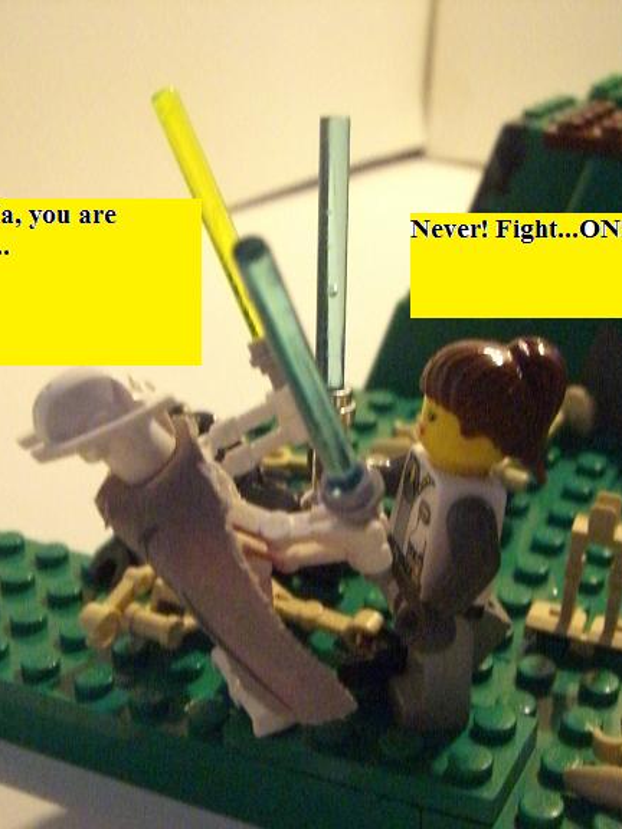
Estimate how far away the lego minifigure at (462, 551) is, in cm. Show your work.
Endpoints: (514, 338), (412, 733)
Physical size ≈ 4.6 cm
Size in pixels = √((514 − 412)² + (733 − 338)²) = 408 px
Focal length ≈ 1210 px
Depth = focal length × physical size ÷ size in pixels = 1210 × 4.6 ÷ 408 = 13.6 cm
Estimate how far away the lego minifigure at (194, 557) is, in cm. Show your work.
Endpoints: (65, 371), (348, 716)
Physical size ≈ 5.1 cm
Size in pixels = √((348 − 65)² + (716 − 371)²) = 446 px
Depth = focal length × physical size ÷ size in pixels = 1210 × 5.1 ÷ 446 = 13.8 cm
